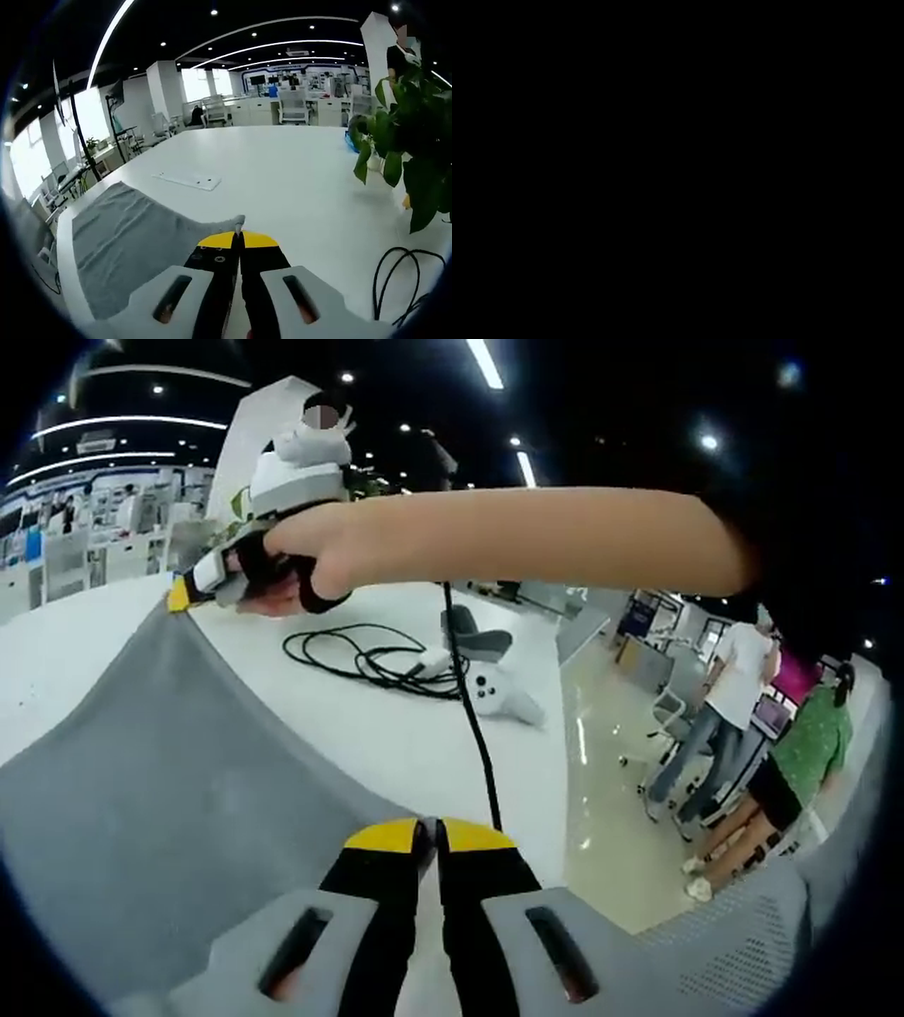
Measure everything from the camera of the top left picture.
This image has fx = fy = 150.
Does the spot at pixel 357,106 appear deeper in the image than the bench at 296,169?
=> Yes.
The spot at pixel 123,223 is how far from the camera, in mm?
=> About 301 mm from the camera.
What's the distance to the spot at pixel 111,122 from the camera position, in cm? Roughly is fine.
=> Roughly 142 cm from the viewpoint.
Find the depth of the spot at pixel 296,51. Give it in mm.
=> Maybe 4313 mm.
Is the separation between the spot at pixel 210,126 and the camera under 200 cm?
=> No.
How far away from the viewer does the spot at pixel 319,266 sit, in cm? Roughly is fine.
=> Maybe 16 cm.
